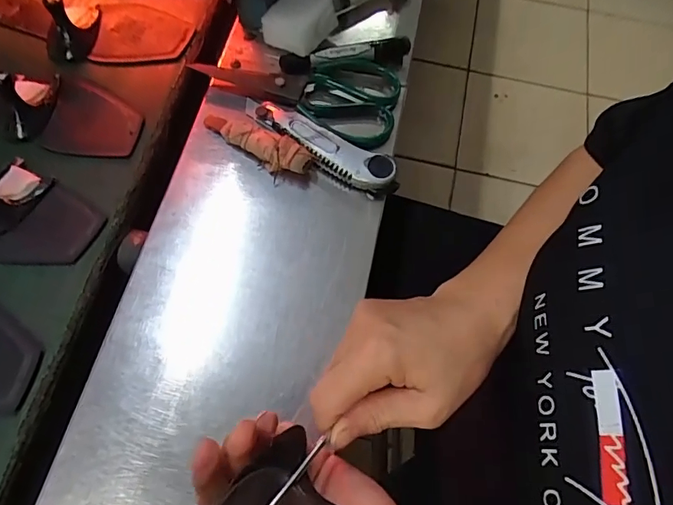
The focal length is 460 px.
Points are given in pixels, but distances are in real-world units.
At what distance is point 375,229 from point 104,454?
283mm

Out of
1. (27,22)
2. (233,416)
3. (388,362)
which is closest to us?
(388,362)

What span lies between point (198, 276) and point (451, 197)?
1.160 metres

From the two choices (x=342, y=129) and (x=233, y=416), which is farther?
(x=342, y=129)

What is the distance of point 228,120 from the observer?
1.465 feet

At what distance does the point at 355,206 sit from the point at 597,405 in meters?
0.274

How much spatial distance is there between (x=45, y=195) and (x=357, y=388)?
352mm

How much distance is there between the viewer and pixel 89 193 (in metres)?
0.432

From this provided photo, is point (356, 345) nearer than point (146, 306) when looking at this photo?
Yes

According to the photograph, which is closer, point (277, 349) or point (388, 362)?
point (388, 362)

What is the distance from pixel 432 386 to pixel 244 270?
0.199m

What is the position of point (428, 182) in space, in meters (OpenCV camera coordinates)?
(0.278, -0.210, 1.398)

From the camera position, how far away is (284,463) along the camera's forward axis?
253mm

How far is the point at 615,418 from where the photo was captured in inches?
8.09

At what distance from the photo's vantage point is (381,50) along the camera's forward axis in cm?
47.8

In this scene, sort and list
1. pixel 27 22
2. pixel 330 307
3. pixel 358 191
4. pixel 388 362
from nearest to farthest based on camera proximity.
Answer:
pixel 388 362
pixel 330 307
pixel 358 191
pixel 27 22

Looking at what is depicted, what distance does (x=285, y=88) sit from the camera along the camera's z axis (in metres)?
0.459

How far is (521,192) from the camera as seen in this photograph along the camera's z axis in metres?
1.448

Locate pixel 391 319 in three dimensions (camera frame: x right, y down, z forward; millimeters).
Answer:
(32, 39, 270)

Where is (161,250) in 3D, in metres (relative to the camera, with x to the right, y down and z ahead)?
(-0.152, -0.001, 0.398)

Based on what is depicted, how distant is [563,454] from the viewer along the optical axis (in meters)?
0.215

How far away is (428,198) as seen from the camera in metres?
1.432

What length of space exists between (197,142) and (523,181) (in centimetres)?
124.6
